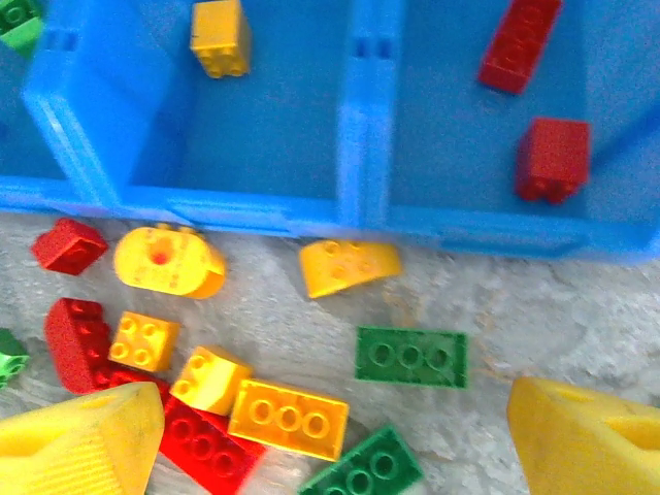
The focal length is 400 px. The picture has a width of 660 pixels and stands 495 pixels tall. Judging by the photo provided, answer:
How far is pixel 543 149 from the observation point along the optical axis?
23.5 centimetres

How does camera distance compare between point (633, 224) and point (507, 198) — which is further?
point (507, 198)

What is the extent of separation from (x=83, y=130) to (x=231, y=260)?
0.12m

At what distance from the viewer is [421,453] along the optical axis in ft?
0.78

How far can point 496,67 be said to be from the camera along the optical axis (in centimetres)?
26.1

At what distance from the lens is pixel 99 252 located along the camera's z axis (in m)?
0.29

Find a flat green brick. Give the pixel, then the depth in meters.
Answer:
(410,356), 0.232 meters

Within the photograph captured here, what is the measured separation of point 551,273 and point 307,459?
0.622ft

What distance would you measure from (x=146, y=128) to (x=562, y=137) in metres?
0.25

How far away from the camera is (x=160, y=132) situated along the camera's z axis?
0.879 ft

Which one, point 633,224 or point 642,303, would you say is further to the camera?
point 642,303

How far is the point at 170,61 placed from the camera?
0.27m

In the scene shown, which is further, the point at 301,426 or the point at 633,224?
the point at 301,426

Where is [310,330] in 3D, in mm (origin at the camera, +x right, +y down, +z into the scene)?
(-13, 53, 261)

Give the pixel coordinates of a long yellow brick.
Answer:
[289, 418]

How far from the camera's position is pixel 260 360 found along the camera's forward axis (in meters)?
0.26

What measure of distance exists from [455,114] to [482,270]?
0.11m

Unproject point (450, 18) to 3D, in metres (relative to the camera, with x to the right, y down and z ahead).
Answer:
(0.089, -0.172, 0.298)

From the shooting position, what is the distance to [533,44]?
0.852 ft
